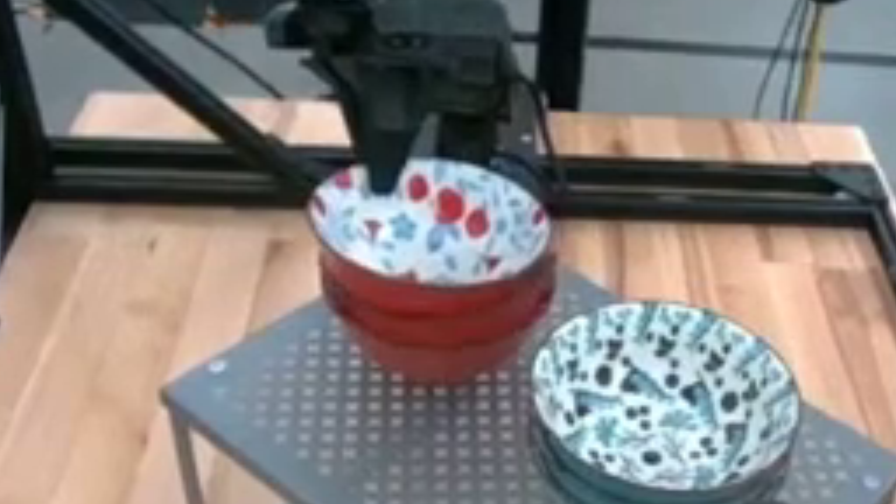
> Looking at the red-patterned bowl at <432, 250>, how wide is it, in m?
Probably around 0.115 meters.
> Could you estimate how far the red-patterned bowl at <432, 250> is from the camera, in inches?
It's 22.5 inches away.
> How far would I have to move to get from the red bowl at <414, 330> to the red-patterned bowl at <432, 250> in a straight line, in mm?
It comes to 49 millimeters.
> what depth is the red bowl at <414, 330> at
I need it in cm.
Looks like 54.6 centimeters.
